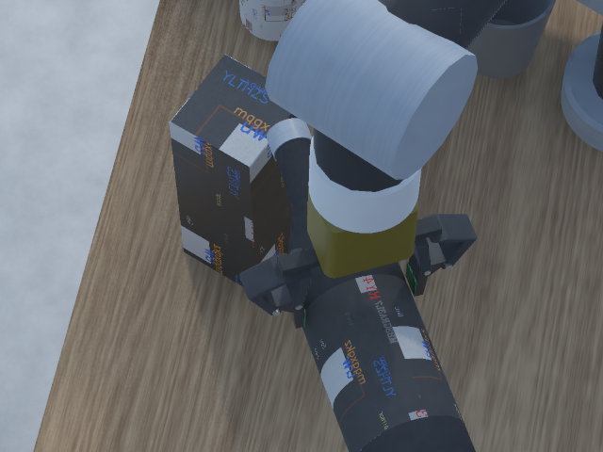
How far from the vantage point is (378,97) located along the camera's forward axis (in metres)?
1.268

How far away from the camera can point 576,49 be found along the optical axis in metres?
1.857

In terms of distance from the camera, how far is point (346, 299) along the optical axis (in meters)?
1.488

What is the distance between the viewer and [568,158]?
1844mm

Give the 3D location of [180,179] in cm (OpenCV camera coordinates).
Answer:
(-9.0, -3.5, 170.1)

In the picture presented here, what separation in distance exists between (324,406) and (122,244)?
213 millimetres

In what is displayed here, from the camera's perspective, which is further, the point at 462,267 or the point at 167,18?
the point at 167,18

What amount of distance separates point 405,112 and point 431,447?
0.858ft

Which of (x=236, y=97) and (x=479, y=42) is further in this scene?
(x=479, y=42)

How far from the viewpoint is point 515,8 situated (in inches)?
74.42

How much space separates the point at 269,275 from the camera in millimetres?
1455

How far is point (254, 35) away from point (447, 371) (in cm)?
34.2

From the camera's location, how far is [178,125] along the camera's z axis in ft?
5.363

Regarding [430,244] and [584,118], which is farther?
[584,118]

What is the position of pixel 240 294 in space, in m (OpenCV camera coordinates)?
(-0.047, 0.053, 1.786)

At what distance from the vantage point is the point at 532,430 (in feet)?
5.665

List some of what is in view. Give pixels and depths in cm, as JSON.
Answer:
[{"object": "box", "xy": [230, 171], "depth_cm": 164.0}]

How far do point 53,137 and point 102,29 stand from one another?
0.161 m
